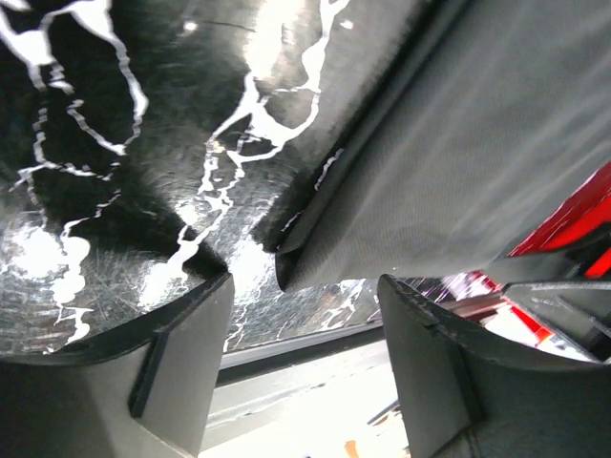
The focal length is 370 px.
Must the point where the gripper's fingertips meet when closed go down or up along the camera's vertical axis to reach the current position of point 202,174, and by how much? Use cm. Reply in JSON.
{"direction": "up", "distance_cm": 3.6}

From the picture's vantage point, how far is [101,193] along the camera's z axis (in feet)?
0.308

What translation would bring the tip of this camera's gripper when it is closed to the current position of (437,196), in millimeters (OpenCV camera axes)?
(65, -37, 29)

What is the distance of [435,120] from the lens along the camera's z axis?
143 mm

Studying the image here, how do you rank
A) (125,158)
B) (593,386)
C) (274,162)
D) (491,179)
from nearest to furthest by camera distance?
(593,386) < (125,158) < (274,162) < (491,179)

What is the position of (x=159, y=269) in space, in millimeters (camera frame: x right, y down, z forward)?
(-50, 13, 126)

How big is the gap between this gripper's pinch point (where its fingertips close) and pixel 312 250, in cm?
1.3

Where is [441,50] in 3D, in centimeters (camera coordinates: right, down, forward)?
(4.2, -5.7, 11.6)

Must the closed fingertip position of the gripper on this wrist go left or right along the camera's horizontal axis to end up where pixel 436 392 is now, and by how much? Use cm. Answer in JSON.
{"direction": "right", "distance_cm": 3.1}

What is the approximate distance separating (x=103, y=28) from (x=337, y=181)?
8.5 cm

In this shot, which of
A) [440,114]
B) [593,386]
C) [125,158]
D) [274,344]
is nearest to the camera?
[593,386]

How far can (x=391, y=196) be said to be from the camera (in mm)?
161

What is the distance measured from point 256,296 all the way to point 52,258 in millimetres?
89

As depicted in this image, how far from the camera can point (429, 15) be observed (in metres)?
0.105

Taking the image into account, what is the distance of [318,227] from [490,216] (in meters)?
0.140

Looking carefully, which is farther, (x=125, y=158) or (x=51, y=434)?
(x=125, y=158)

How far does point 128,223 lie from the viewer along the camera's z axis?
105 millimetres

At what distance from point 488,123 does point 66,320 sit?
0.599 ft

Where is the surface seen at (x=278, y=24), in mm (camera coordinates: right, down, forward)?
(-7, -48, 85)

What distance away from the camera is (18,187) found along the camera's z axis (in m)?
0.082

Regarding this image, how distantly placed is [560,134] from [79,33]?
0.236 metres

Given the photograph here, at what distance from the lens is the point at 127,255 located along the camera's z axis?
114 millimetres

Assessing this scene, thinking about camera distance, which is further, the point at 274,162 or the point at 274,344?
the point at 274,344

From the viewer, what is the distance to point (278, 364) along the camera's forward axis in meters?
0.261

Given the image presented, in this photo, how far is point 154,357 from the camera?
0.076m

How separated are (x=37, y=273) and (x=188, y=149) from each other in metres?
0.055

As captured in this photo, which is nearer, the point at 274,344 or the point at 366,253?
the point at 366,253
